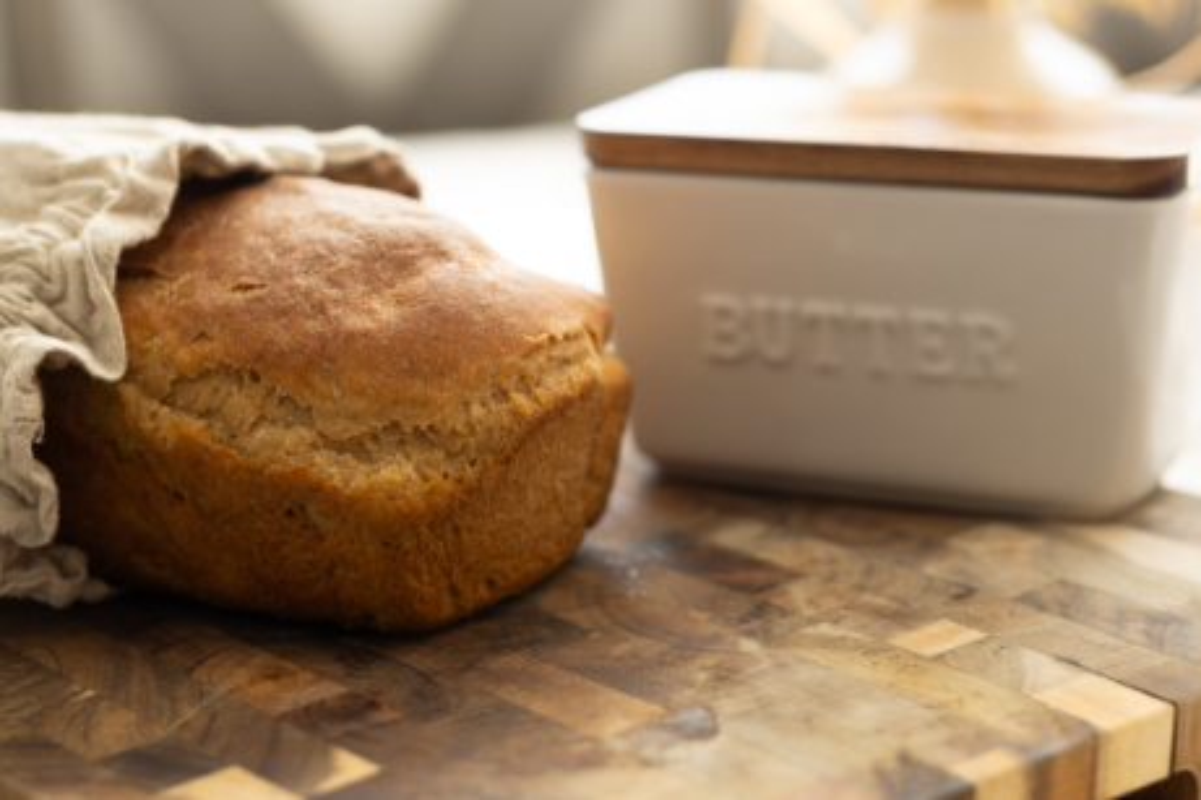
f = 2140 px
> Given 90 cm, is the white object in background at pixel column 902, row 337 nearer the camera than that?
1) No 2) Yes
2)
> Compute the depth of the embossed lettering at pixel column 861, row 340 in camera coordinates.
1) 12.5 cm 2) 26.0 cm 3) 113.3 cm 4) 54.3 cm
4)
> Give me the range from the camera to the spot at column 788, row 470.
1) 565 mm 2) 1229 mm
1)
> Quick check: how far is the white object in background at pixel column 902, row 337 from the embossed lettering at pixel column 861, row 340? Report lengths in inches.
0.4 in.
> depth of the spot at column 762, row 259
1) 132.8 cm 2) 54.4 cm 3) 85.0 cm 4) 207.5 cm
2)
